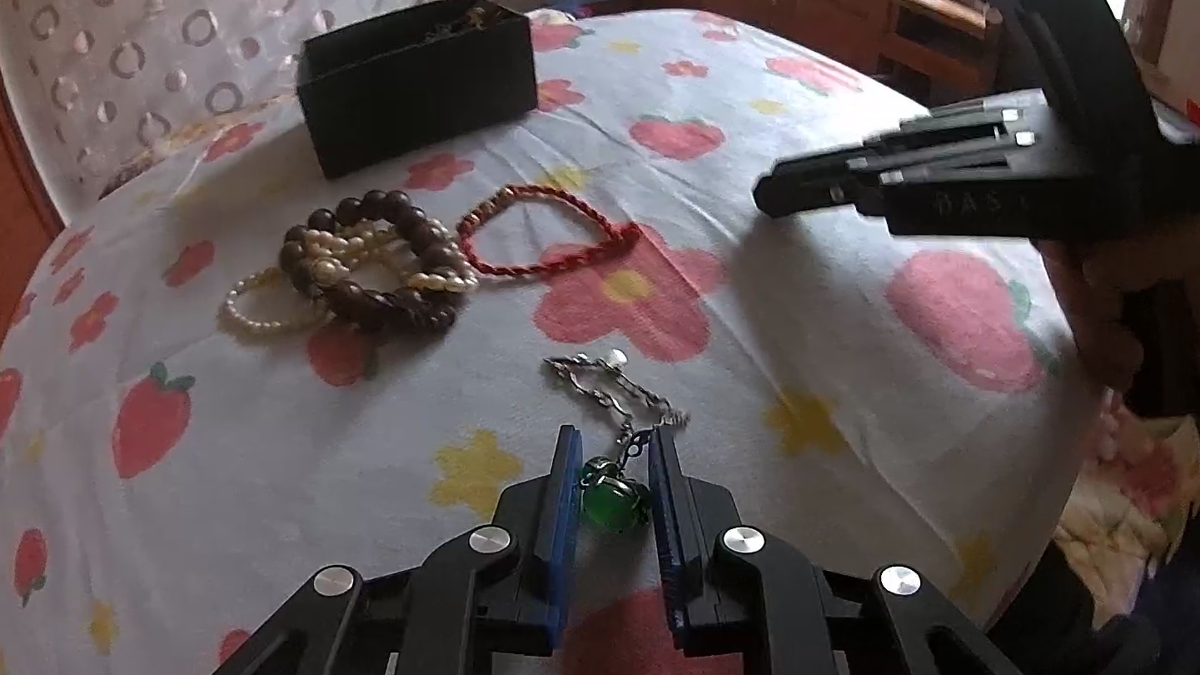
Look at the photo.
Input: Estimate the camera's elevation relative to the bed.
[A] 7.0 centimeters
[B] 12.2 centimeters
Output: [B] 12.2 centimeters
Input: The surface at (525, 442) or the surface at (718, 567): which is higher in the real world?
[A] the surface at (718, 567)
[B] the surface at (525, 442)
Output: [A] the surface at (718, 567)
